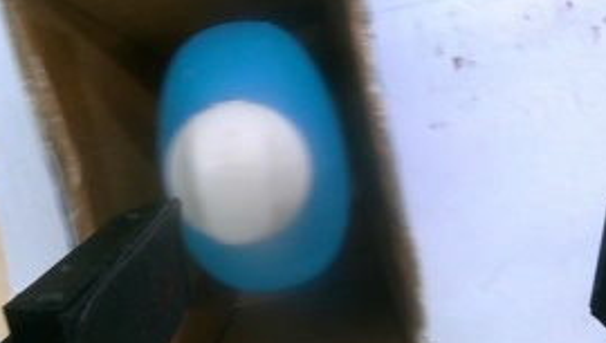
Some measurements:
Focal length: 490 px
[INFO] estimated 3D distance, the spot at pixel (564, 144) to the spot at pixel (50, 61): 28.4 centimeters
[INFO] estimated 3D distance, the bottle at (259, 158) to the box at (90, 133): 6.9 centimeters
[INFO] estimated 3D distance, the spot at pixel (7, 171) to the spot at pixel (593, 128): 37.3 centimeters
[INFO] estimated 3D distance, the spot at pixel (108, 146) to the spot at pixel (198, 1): 7.1 centimeters
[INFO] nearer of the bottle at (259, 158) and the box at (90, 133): the bottle
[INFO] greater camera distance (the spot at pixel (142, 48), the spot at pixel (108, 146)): the spot at pixel (142, 48)
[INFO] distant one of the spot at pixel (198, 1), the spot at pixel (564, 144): the spot at pixel (564, 144)
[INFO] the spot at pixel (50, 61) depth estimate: 15.5 centimeters
